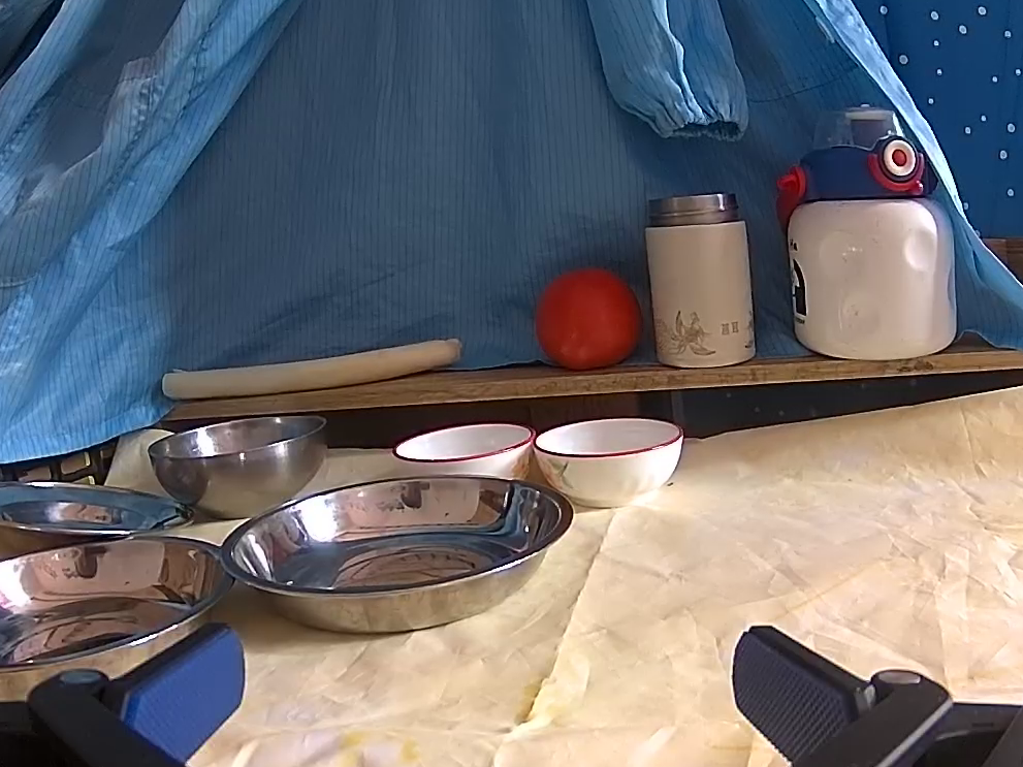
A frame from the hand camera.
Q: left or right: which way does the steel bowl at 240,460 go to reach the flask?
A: right
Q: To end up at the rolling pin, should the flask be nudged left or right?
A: left
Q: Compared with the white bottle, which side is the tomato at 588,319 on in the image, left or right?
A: left
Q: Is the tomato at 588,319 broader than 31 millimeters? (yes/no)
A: yes
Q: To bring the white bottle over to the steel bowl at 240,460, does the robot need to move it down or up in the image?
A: down
